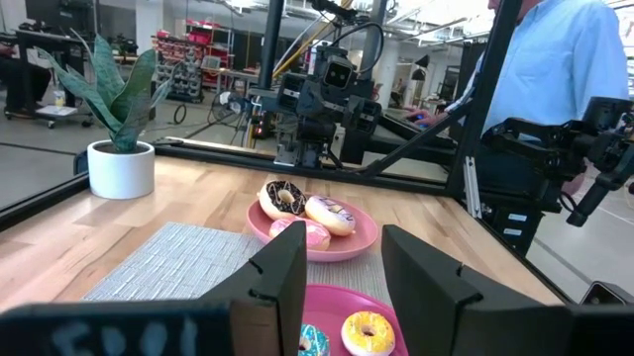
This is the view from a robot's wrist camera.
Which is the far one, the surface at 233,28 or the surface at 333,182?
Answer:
the surface at 233,28
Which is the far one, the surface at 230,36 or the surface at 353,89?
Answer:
the surface at 230,36
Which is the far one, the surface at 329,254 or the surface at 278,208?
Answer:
the surface at 278,208
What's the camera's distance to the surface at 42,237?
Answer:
13.3 inches
